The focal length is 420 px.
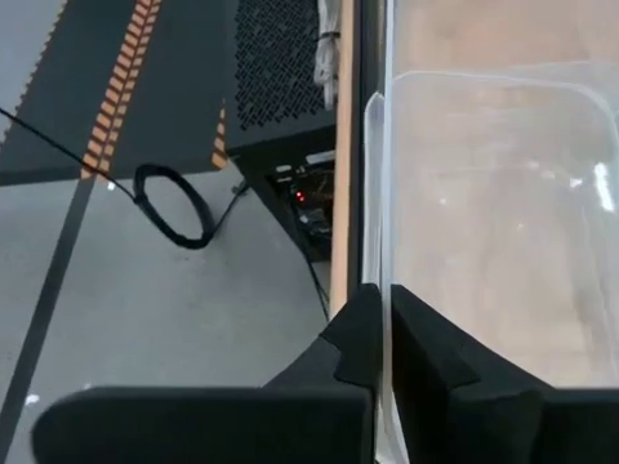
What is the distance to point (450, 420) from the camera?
0.191 feet

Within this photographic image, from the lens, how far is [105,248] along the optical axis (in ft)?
4.543

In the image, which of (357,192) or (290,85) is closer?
(357,192)

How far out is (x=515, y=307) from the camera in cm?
23.3

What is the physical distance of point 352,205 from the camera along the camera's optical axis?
0.286 metres

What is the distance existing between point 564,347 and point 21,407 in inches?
56.53

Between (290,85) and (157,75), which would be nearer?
(290,85)

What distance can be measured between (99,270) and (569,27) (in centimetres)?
137.7

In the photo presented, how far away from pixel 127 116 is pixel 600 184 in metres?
1.675

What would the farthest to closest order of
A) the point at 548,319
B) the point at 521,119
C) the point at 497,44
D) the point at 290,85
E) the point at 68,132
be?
the point at 68,132 > the point at 290,85 > the point at 497,44 > the point at 521,119 > the point at 548,319

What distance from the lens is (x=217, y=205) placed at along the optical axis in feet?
4.387

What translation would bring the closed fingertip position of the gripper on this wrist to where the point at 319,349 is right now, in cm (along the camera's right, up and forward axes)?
(-1.8, 0.0, -3.7)

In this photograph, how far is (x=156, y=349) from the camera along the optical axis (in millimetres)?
1178

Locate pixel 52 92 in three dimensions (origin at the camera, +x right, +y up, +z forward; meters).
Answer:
(-1.058, 0.578, 1.818)

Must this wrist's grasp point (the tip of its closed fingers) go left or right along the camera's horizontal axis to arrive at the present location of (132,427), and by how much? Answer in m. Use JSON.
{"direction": "left", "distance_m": 0.035}

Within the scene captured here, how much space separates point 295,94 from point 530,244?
22.04 inches

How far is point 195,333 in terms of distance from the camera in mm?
1169

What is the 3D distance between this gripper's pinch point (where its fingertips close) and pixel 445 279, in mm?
153

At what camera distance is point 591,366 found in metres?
0.214

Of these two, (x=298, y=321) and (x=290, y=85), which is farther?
(x=298, y=321)

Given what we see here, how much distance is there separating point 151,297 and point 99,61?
3.773 ft

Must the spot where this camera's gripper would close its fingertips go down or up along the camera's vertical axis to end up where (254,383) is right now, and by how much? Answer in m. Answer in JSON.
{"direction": "down", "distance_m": 0.361}

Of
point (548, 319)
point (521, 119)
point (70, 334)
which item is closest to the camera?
point (548, 319)

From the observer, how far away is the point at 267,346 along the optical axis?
109.4 centimetres

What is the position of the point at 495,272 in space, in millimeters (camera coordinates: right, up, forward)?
(113, -25, 243)

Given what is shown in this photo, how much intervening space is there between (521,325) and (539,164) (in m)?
0.111

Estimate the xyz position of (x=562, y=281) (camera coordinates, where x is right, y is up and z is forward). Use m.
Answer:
(0.151, -0.029, 0.234)
